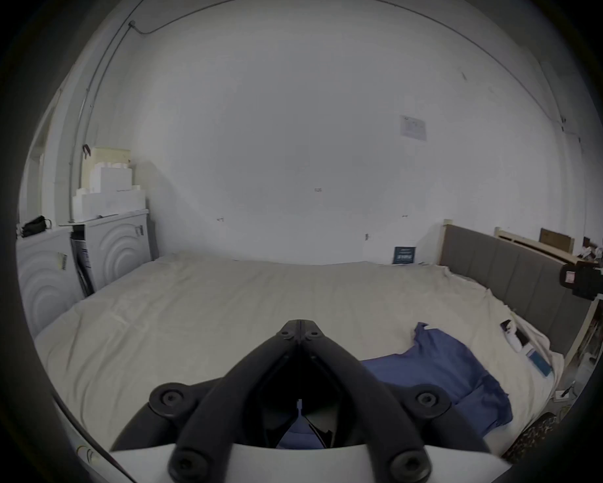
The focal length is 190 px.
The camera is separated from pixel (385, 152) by 1041 millimeters.
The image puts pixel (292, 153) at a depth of 1067 millimeters.
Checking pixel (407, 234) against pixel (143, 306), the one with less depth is pixel (143, 306).
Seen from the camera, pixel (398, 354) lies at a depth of 424 millimeters.
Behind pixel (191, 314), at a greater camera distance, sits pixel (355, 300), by 167 millimeters.
